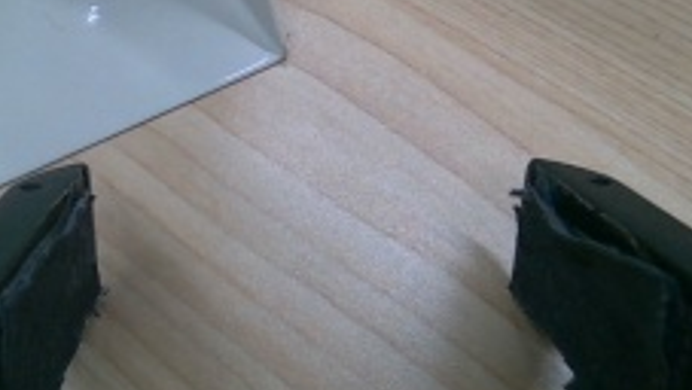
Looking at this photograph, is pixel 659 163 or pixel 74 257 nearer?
pixel 74 257

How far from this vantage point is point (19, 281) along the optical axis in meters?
0.06

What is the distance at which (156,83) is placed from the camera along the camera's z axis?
0.396 feet

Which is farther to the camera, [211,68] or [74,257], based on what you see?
[211,68]

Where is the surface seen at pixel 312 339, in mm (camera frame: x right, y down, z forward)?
(-6, 22, 104)

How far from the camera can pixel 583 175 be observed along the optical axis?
9.1cm

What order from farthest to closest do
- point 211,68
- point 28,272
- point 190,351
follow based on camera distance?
point 211,68, point 190,351, point 28,272

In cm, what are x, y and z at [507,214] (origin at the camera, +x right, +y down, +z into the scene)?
(2.7, 0.3, 11.8)

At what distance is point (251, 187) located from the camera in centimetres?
11.4

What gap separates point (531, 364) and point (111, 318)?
2.55 inches

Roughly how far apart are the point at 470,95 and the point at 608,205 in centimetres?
5.0

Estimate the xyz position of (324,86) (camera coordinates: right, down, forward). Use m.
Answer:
(-0.004, -0.021, 0.125)

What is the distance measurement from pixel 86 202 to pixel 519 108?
0.269 ft

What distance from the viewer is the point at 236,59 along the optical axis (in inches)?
4.94

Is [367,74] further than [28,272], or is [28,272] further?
[367,74]

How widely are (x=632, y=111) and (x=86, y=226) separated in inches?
3.99

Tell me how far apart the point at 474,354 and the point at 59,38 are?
95mm

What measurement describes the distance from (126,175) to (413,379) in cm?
5.8

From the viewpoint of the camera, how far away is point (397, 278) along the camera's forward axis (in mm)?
110

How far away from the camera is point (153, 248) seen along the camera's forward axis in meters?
0.11

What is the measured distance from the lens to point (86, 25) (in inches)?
4.91

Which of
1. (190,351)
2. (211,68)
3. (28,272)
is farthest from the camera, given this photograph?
(211,68)

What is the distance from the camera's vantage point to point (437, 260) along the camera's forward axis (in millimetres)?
112
